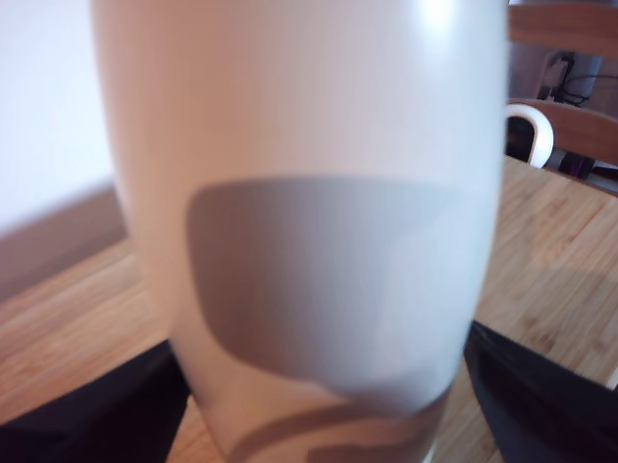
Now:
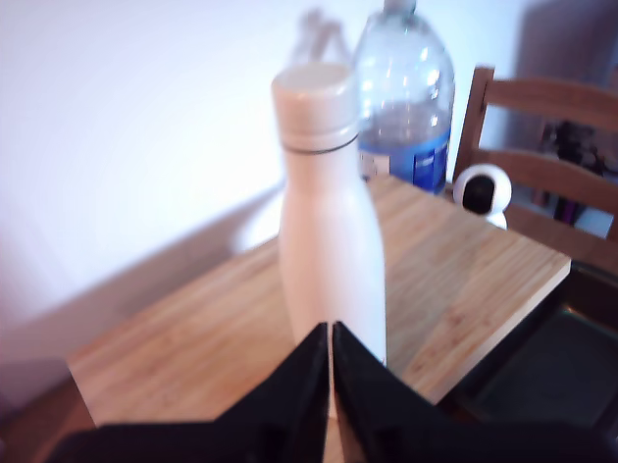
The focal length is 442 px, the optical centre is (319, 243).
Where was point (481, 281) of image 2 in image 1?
[568, 268]
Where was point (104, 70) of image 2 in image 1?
out of view
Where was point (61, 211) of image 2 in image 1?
out of view
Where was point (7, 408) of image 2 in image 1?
out of view
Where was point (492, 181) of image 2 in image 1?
[529, 129]
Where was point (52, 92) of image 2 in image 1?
out of view
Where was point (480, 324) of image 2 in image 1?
[588, 346]
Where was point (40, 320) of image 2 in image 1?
out of view
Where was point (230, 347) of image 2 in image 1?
hidden
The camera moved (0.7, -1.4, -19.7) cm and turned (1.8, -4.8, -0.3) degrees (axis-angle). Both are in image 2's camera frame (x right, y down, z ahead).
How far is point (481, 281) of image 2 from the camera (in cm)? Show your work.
Match in image 1: (568, 268)
Lens distortion: small
With the camera's turn undone = (568, 268) rotated by (-1.8, 4.8, 0.3) degrees = (620, 285)
Shift in x = 620 - 481 = 139 px
Pixels from centre = 620 - 319 = 301 px
Depth = (focal length * move right - pixels from centre * move ahead) / shift = (442 * 0.7 - 301 * (-19.7)) / 139 = (309.4 - (-5929.7)) / 139 = 6239.1 / 139 = 44.9 cm
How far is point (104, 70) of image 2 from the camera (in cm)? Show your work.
Match in image 1: out of view, so can't triangulate
Estimated depth: about 45.1 cm
